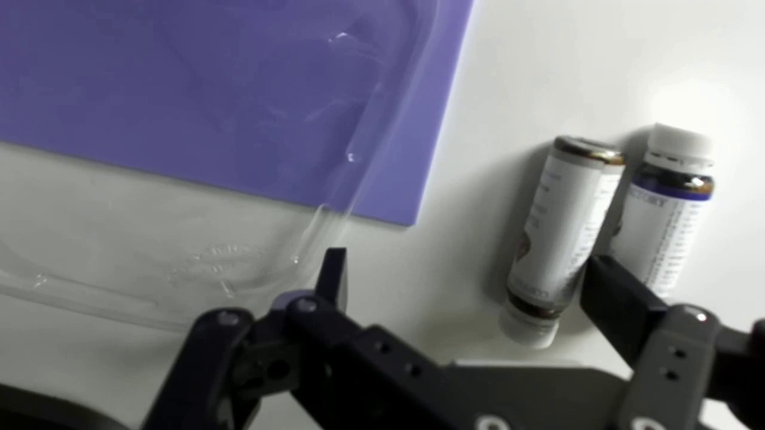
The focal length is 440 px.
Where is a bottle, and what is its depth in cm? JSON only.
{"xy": [558, 233], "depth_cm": 14.8}
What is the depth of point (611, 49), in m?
0.14
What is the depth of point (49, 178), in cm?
17.5
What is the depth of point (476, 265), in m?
0.18
